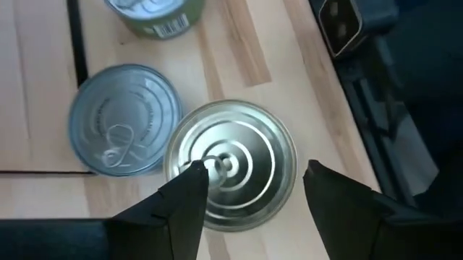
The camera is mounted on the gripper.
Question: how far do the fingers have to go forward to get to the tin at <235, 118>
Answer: 5.3cm

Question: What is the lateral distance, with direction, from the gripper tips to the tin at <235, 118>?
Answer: 0.9cm to the left

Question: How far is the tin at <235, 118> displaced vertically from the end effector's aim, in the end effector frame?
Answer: 1.1cm up

